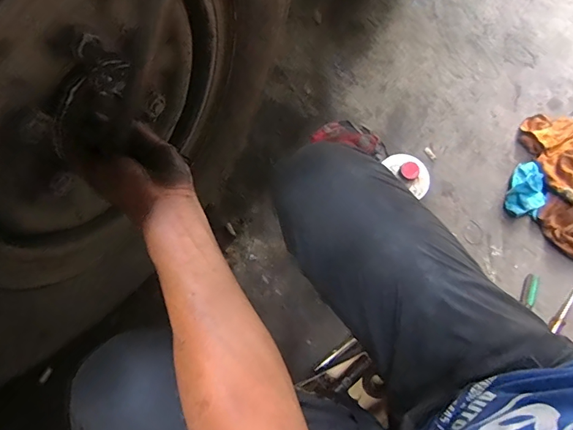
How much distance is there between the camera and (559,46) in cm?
96.0

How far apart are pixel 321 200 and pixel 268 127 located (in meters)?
0.482

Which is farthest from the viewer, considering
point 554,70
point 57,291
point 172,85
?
point 554,70

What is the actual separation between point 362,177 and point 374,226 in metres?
0.059

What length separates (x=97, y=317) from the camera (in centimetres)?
53.8

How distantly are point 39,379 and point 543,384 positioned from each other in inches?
30.53

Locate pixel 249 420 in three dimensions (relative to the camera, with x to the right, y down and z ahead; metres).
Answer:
(-0.028, 0.153, 0.313)

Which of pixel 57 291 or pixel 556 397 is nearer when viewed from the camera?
pixel 556 397

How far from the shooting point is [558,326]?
0.798 m

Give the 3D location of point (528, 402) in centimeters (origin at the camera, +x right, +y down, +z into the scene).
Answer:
(18.4, 14.3, 33.0)

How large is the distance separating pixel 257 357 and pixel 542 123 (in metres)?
0.843

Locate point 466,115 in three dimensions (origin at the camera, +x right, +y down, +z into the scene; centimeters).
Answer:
(38.7, -21.5, 93.0)

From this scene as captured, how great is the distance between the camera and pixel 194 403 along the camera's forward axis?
0.324 m

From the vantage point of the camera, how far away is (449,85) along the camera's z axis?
95.3 cm

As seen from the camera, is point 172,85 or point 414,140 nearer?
point 172,85

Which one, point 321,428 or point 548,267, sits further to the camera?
point 548,267

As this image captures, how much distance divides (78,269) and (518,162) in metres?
0.857

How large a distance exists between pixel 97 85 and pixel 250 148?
1.590ft

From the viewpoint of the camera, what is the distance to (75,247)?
1.651 ft

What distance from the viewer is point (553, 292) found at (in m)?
0.829

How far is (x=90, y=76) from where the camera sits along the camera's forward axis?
414 millimetres

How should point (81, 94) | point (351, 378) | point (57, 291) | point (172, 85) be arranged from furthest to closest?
point (351, 378), point (172, 85), point (57, 291), point (81, 94)

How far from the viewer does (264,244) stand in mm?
849
